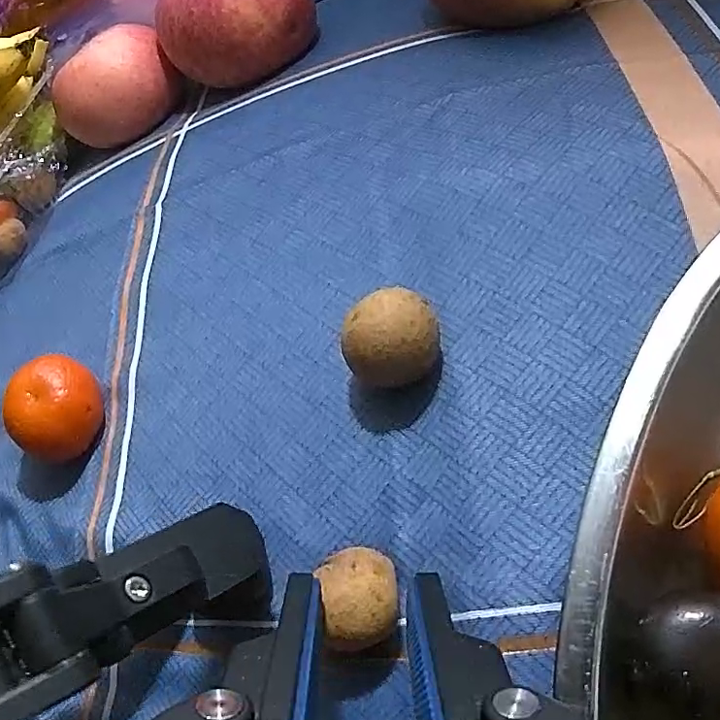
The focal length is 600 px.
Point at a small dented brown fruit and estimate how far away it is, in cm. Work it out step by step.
Position in the image: (356, 579)
Opposite edges: (350, 547), (368, 647)
Size in the image = √((368 - 350)² + (647 - 547)²) = 102 px
True size ≈ 2.2 cm
Depth = focal length · true size / size in the image = 600 · 2.2 / 102 = 12.9 cm
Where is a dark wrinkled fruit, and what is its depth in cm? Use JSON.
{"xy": [690, 654], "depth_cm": 8.7}
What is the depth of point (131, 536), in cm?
18.3
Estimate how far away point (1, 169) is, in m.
0.243
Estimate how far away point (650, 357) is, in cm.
10.5
